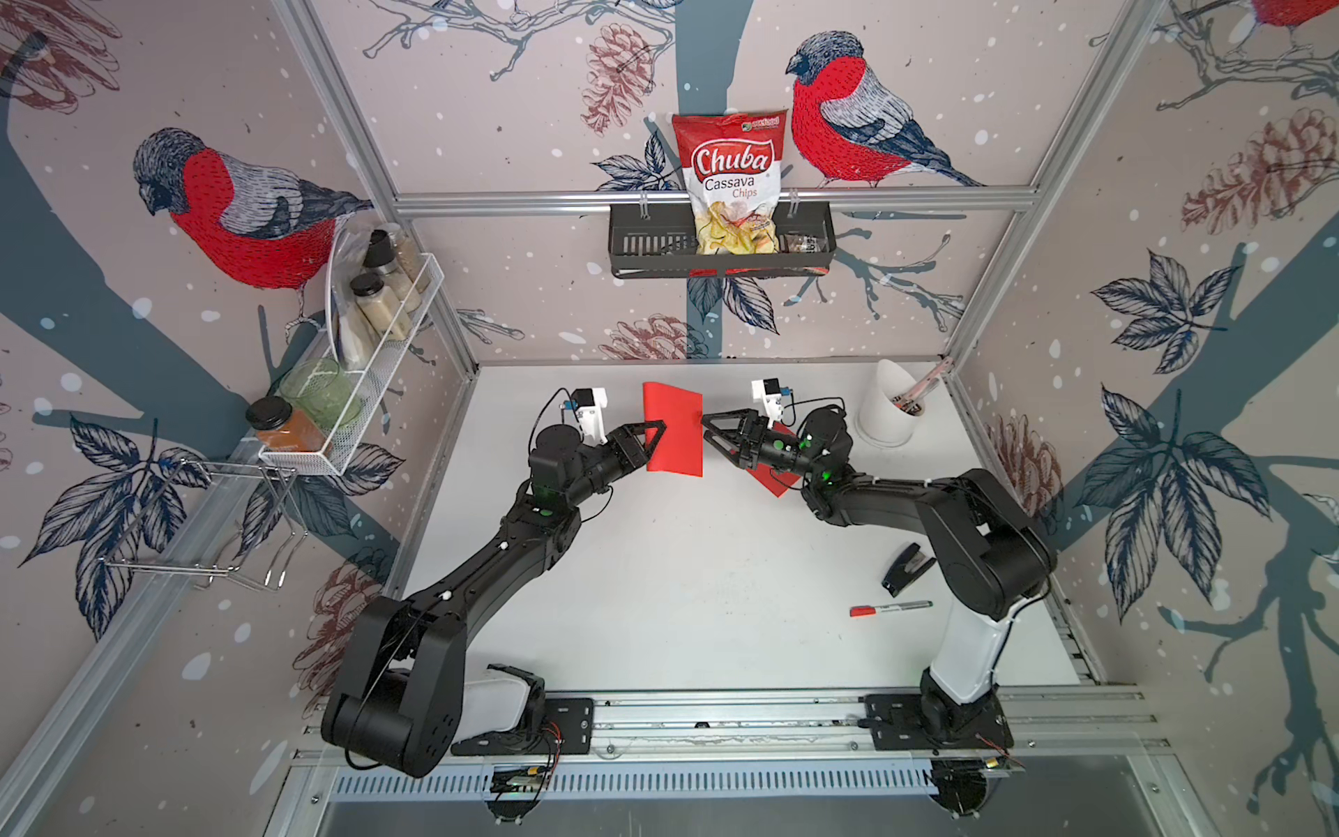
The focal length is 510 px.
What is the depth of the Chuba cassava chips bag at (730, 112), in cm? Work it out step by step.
Actual span ≈ 17.9 cm
Endpoints: (674, 114), (787, 111)
Span in pixels = √((787 − 674)² + (114 − 111)²) = 113 px
Depth = focal length × actual span ÷ span in pixels = 510 × 17.9 ÷ 113 = 80.8 cm
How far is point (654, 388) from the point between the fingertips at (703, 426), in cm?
10.2
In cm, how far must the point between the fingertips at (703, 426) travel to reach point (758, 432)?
10.4
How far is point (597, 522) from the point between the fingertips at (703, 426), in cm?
22.8
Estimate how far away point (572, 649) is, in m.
0.824
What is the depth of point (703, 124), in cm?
80.2
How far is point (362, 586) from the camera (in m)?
0.882
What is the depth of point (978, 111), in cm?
85.6
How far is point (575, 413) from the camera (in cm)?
74.6
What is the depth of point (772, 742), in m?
0.737
